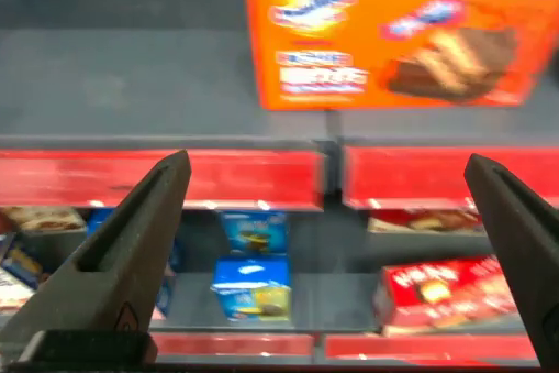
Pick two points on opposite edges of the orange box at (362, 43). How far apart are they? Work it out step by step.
True span: about 18.4 cm
Opposite edges: (253, 43), (555, 43)
Apparent span = 555 - 253 = 302 px
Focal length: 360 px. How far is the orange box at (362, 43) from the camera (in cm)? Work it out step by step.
Depth = focal length * true span / apparent span = 360 * 18.4 / 302 = 21.9 cm
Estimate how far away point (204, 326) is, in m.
0.550
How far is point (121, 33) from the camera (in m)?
0.324
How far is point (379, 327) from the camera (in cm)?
54.5
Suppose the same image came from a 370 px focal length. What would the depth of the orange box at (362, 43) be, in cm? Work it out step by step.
Depth = focal length * true span / apparent span = 370 * 18.4 / 302 = 22.5 cm
